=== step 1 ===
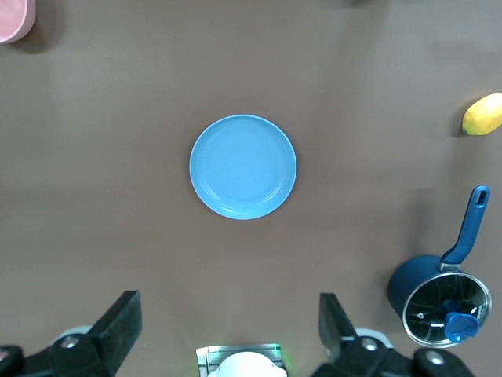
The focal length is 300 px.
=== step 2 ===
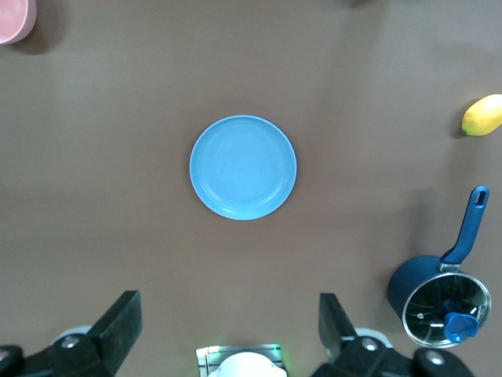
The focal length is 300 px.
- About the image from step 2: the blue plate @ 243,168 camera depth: 58.6 centimeters
